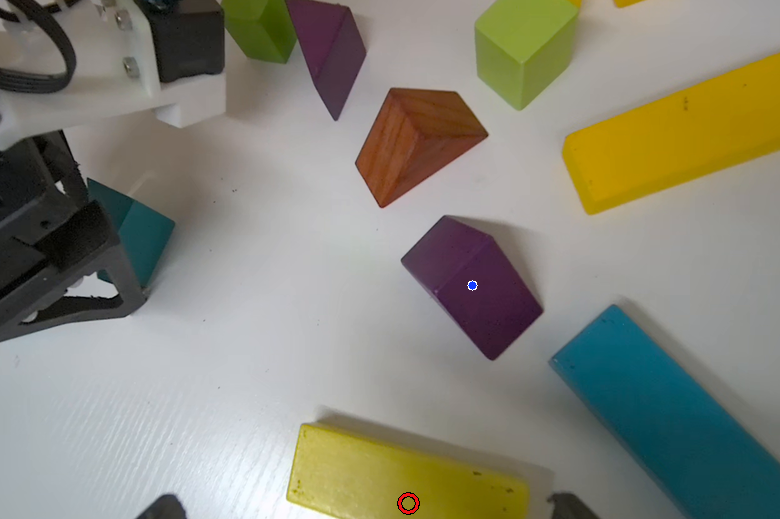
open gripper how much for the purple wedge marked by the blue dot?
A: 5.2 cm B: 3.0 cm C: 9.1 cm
B
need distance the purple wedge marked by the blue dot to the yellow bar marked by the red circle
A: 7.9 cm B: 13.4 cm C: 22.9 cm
A
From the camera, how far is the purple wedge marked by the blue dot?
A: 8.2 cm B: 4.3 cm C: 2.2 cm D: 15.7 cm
D
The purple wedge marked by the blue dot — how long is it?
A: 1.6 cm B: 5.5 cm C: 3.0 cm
B
